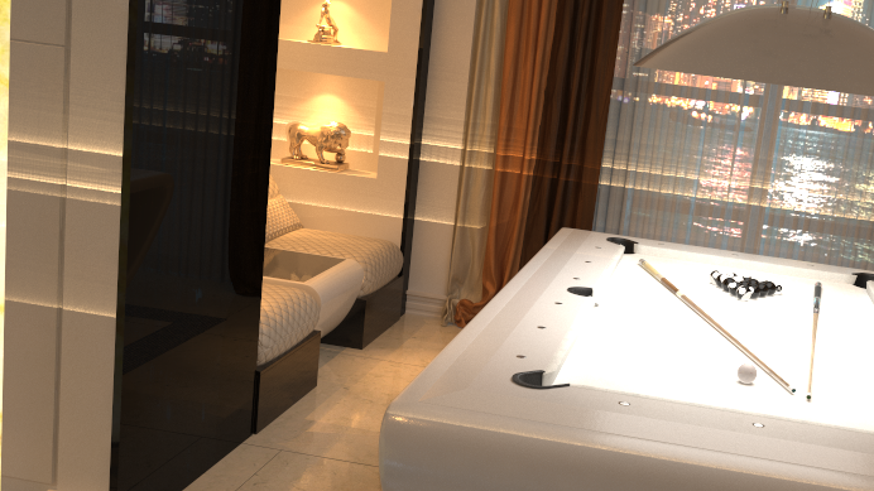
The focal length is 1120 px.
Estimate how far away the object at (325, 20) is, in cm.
611.1
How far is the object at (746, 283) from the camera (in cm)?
432.6
